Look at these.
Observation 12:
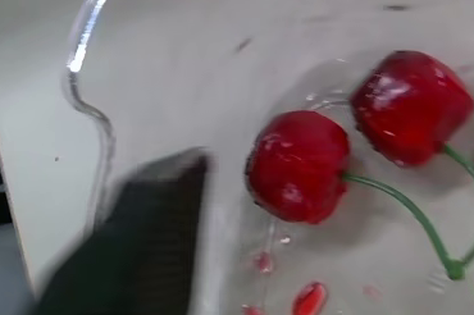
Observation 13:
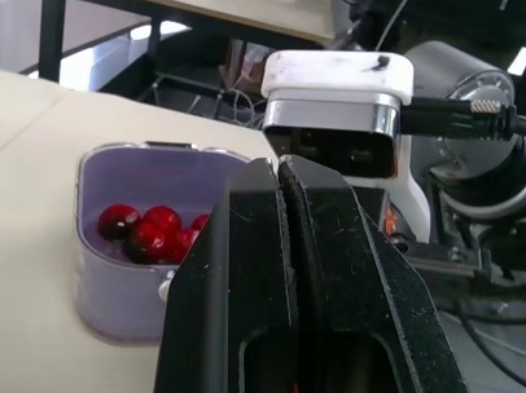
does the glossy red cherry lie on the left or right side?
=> left
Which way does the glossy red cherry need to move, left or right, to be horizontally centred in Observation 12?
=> left
